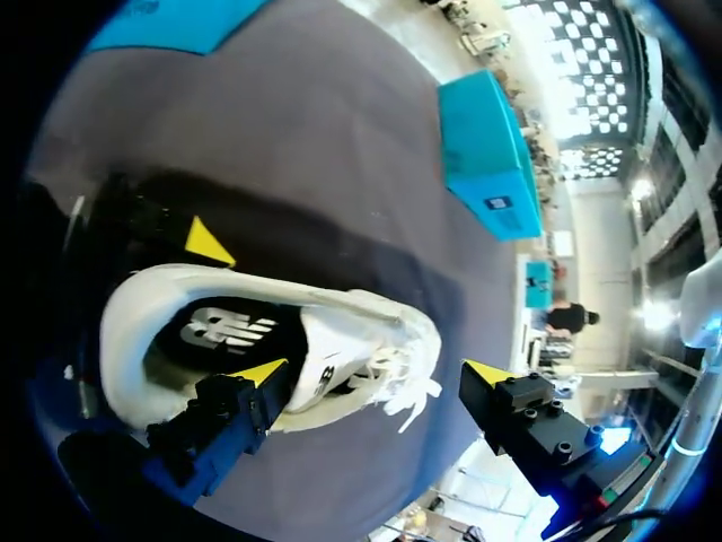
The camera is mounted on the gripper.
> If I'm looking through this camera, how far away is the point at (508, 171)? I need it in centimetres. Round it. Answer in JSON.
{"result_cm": 31}
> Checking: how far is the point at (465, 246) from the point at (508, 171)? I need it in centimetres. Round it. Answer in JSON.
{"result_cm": 18}
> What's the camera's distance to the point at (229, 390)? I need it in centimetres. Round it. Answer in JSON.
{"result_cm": 6}
